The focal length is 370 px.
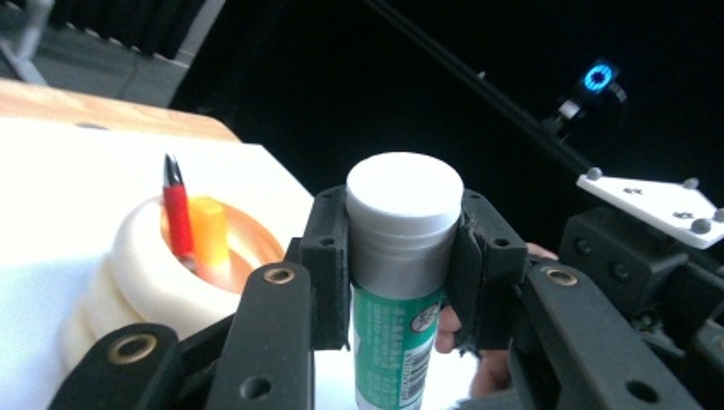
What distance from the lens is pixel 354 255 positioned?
91mm

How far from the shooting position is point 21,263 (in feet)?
0.738

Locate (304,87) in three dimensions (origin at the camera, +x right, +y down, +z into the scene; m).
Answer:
(-0.201, -0.414, 1.305)

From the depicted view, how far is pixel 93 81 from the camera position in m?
1.623

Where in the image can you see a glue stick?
(397,282)

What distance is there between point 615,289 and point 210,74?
1.484m

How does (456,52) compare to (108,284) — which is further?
(456,52)

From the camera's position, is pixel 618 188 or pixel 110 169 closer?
pixel 618 188

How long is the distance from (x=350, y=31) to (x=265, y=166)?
32.87 inches

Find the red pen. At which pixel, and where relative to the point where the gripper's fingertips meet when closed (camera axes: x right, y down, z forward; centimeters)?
[178, 212], offset (-10.6, -0.4, 8.0)

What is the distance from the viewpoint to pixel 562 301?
0.061m

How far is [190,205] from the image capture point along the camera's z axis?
0.206 metres

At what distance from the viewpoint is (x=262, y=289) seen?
0.067 m

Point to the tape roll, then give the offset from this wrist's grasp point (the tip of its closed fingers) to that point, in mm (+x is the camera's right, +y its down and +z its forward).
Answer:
(128, 275), offset (-116, 25, 54)

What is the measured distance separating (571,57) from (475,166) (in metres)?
0.383

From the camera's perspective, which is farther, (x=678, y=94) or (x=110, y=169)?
(x=678, y=94)

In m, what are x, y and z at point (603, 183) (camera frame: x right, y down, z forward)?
(0.109, -0.010, 0.166)

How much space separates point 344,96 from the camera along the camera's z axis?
1.255m

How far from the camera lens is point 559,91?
3.374 feet

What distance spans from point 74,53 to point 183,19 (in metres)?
0.717
